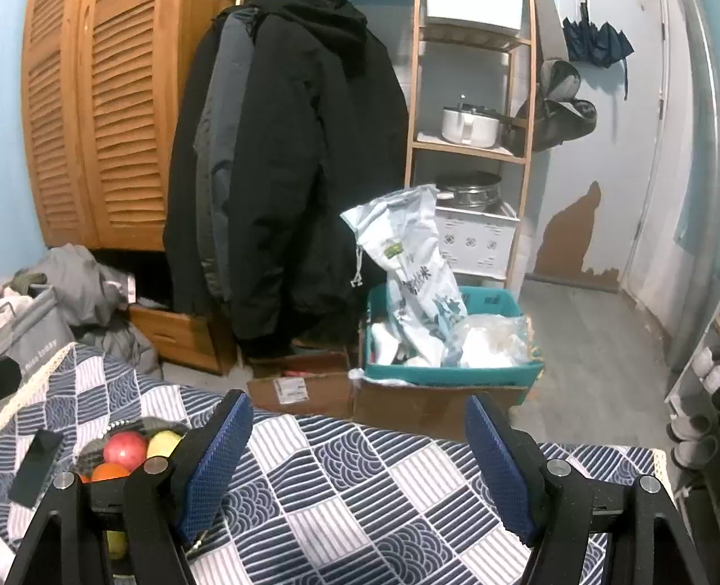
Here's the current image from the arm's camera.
Prompt: I need the depth offset of pixel (612, 285) relative to pixel (575, 86), please.
Response: Around 0.94 meters, I think.

Prompt: I need the depth offset of pixel (643, 278) relative to pixel (261, 87), please.
Response: Around 0.84 meters, I think.

Prompt: I need the depth offset of pixel (567, 181) relative to pixel (599, 389), please.
Response: Around 0.38 meters, I think.

